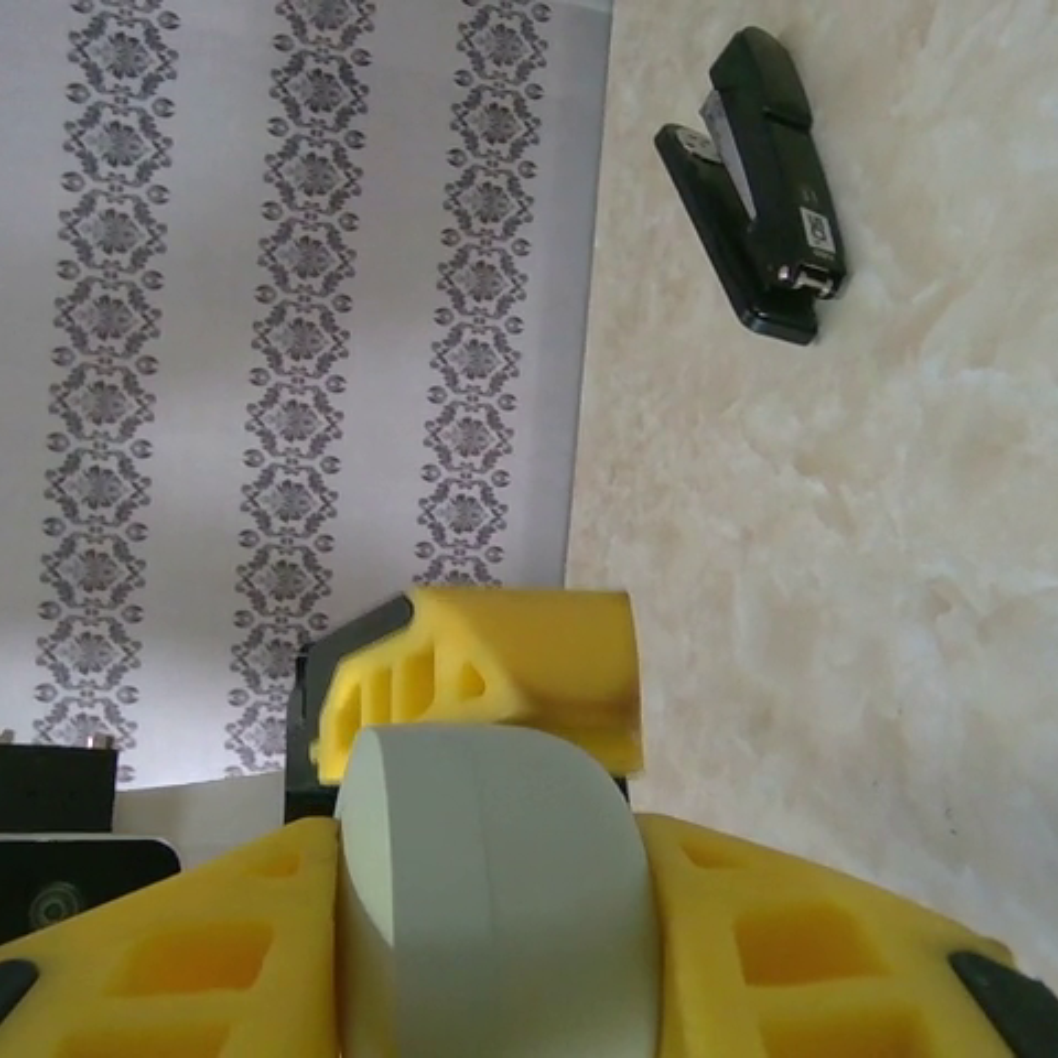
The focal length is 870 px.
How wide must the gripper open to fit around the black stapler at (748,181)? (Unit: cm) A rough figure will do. 5 centimeters, roughly.
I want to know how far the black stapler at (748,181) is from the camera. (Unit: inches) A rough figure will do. Somewhere near 15 inches.
